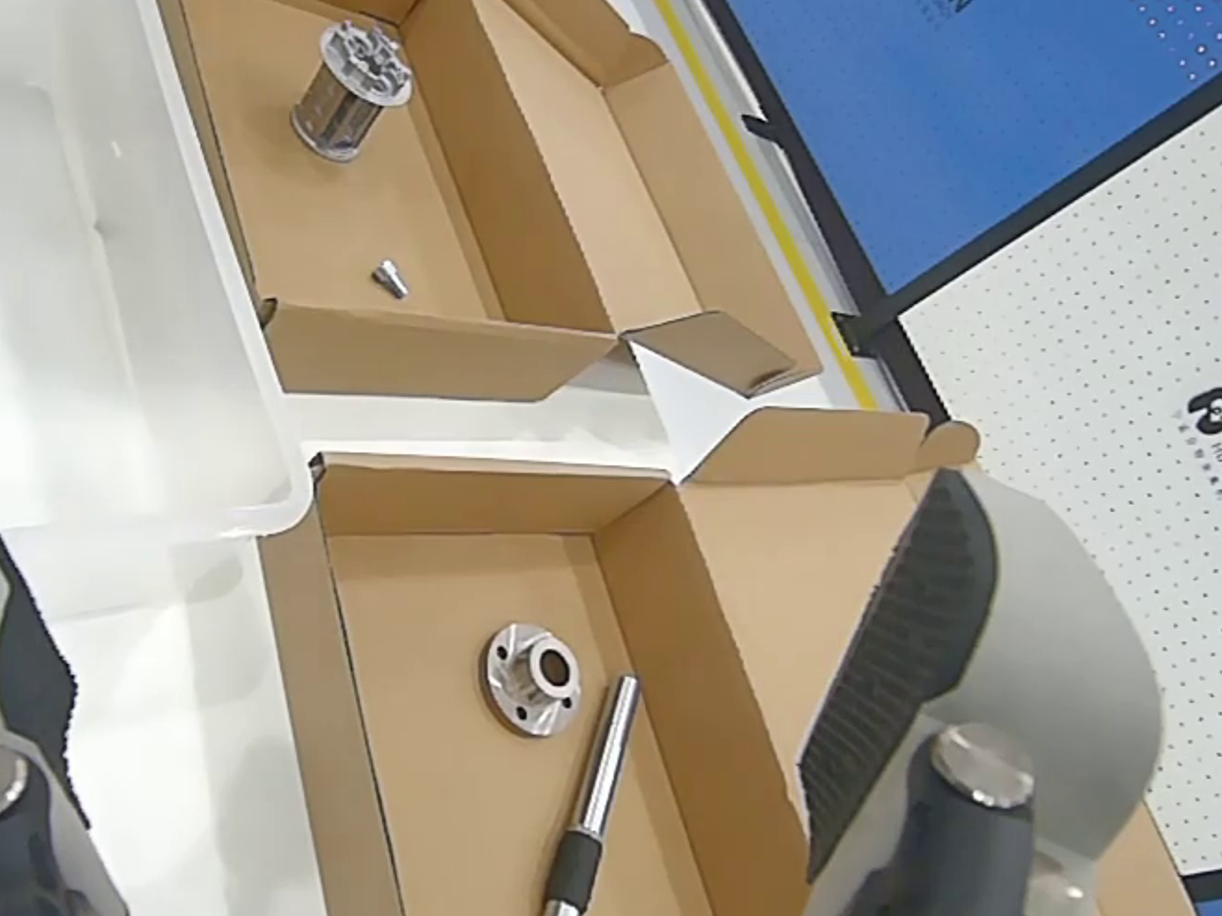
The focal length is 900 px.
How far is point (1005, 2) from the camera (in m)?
2.041
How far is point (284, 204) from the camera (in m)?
0.488
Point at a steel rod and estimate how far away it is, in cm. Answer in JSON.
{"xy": [583, 857], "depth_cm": 37.5}
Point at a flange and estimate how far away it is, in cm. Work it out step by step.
Position in the image: (533, 681)
Edge pixels: (532, 625), (532, 737)
Size in the image = 737 - 625 = 112 px
True size ~ 5.0 cm
Distance from the camera = focal length * true size / size in the image = 900 * 5.0 / 112 = 40.2 cm
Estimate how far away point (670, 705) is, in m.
0.440
